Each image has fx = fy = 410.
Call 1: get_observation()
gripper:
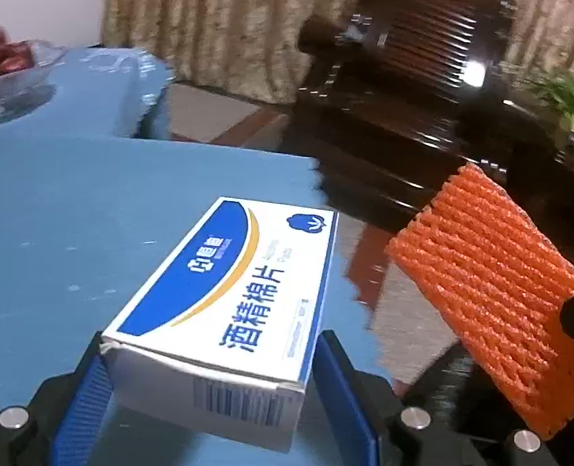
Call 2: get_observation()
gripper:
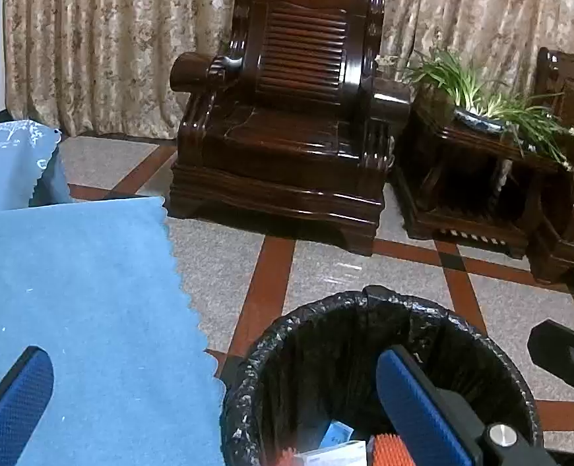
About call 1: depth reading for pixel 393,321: 1087 mm.
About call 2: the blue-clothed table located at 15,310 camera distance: 405 mm.
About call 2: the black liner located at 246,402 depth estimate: 339 mm.
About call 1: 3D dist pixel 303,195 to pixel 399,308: 743 mm.
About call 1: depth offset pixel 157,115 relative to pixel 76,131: 516 mm.
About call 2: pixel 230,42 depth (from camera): 1761 mm.
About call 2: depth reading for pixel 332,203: 1455 mm.
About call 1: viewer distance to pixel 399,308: 1133 mm.
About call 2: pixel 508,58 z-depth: 1793 mm.
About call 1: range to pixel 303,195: 508 mm.
